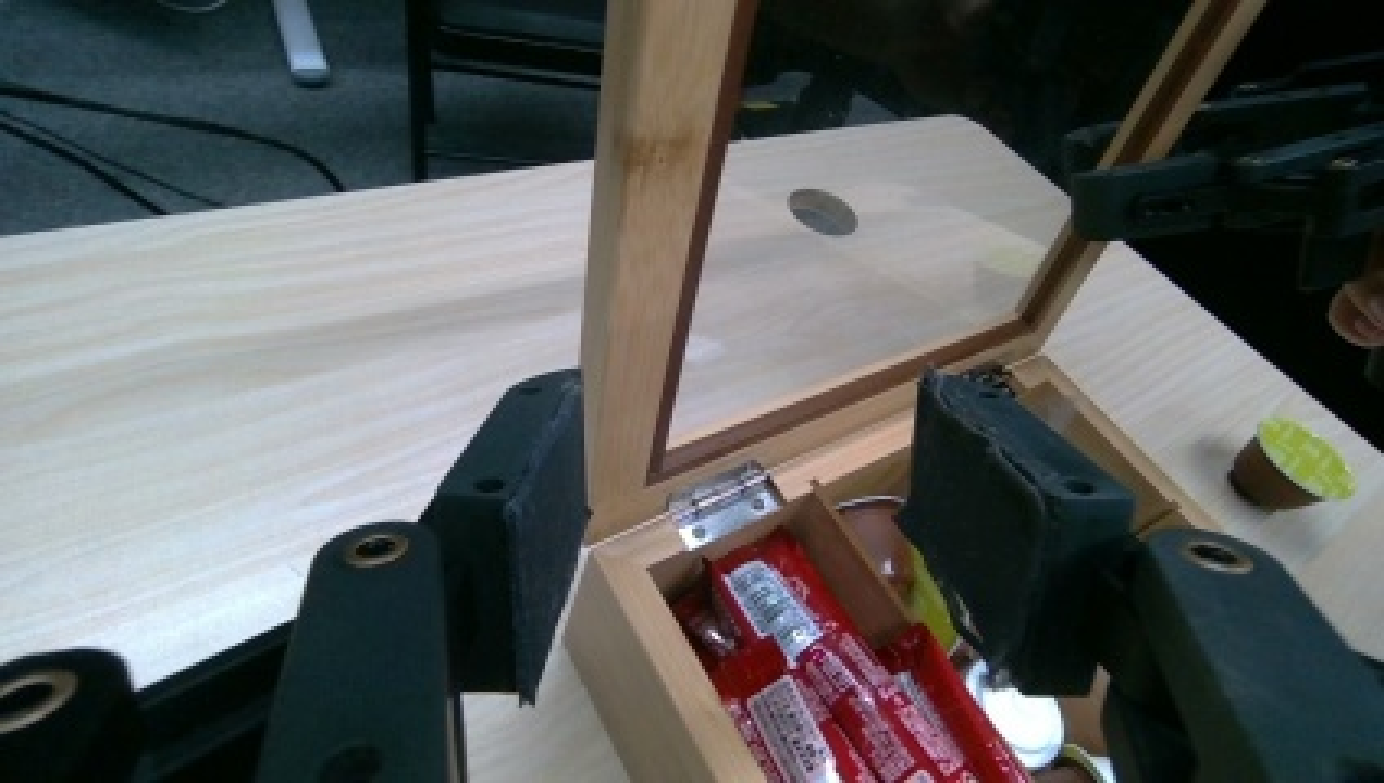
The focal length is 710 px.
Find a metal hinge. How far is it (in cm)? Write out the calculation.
Position in the image: (732, 497)
Endpoints: (713, 477), (736, 531)
Apparent span = √((736 - 713)² + (531 - 477)²) = 59 px
Physical span ≈ 1.8 cm
Depth = focal length · physical span / apparent span = 710 · 1.8 / 59 = 21.7 cm
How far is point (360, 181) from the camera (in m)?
1.297
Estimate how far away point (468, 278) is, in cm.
35.9
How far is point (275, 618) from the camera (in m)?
0.240
